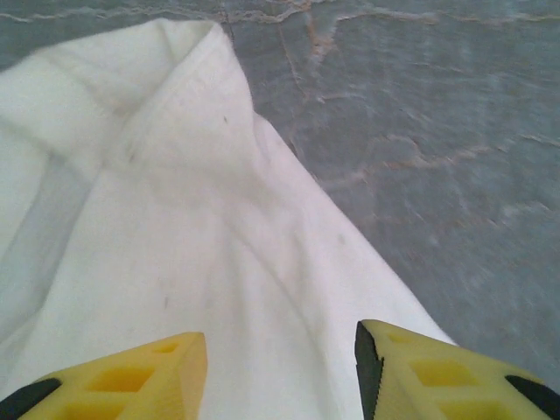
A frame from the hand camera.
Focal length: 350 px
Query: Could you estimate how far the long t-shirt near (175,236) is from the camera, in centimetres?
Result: 13.4 centimetres
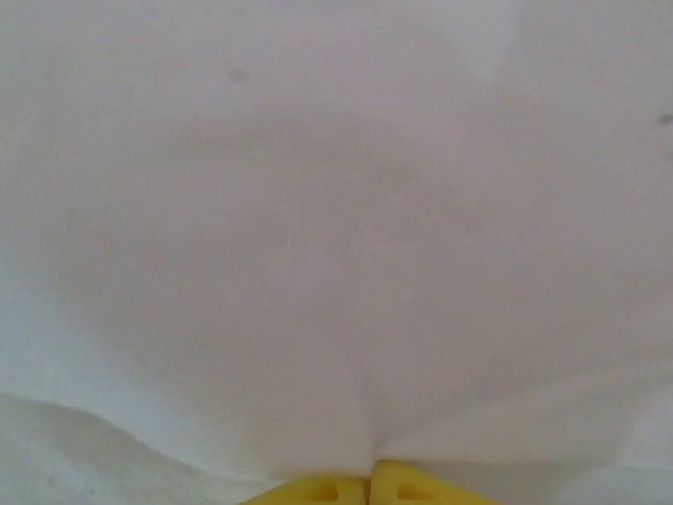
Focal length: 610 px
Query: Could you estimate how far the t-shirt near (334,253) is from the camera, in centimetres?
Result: 10.3 centimetres
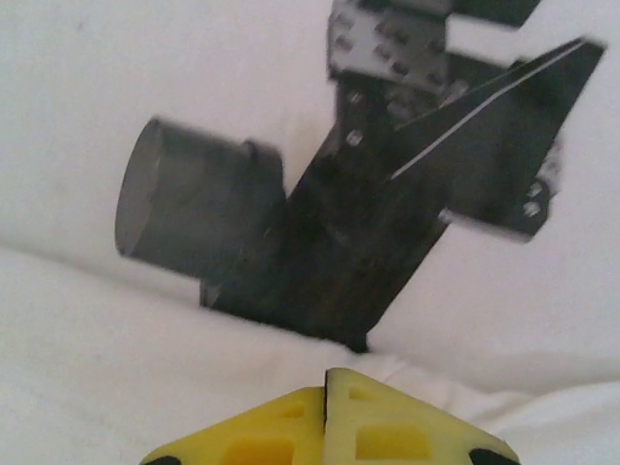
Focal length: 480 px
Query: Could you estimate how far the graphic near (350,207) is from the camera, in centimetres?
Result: 11.9 centimetres
